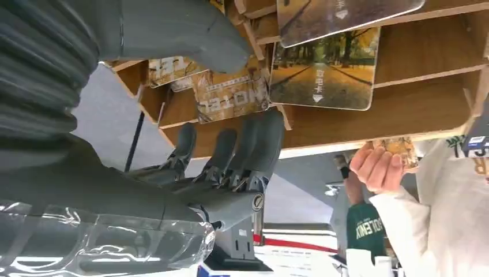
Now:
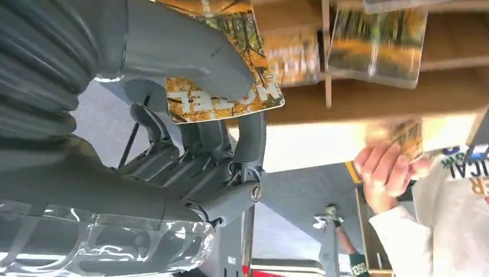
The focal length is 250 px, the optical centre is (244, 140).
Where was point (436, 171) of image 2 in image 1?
[440, 151]
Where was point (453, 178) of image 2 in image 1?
[456, 158]
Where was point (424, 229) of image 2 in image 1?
[419, 210]
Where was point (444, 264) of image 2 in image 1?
[440, 241]
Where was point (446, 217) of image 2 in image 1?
[446, 197]
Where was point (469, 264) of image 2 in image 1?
[464, 241]
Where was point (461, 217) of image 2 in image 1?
[461, 197]
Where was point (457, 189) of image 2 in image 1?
[459, 169]
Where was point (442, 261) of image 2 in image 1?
[438, 239]
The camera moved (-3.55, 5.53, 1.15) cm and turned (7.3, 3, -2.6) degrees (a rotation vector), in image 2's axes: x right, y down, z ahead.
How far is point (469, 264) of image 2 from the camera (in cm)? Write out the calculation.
Same point in image 1: (464, 241)
Lens distortion: small
Corrected for the turn = (464, 241) rotated by (-7.3, -3, 2.6) degrees = (449, 285)
Parallax in y = 285 - 264 = 21 px
Pixels from centre = 285 - 140 = 145 px
Depth = (focal length · move down - pixels from centre · move ahead) / parallax = (250 · 5.53 - 145 · 1.15) / 21 = (1382.5 - 166.75) / 21 = 1215.75 / 21 = 57.9 cm
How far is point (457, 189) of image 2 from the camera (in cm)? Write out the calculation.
Same point in image 1: (459, 169)
Lens distortion: small
Corrected for the turn = (459, 169) rotated by (-7.3, -3, 2.6) degrees = (440, 209)
Parallax in y = 209 - 189 = 20 px
Pixels from centre = 209 - 140 = 69 px
Depth = (focal length · move down - pixels from centre · move ahead) / parallax = (250 · 5.53 - 69 · 1.15) / 20 = (1382.5 - 79.35) / 20 = 1303.15 / 20 = 65.2 cm
